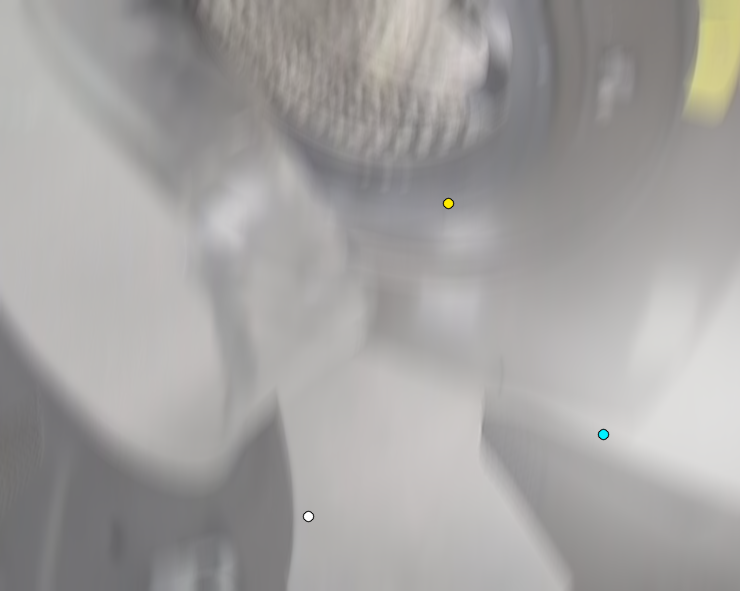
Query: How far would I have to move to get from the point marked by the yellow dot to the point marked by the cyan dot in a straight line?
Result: About 15.1 in
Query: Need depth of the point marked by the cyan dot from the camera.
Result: About 22.1 in
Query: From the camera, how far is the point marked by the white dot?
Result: About 22.9 in
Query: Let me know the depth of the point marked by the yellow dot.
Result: About 13.8 in
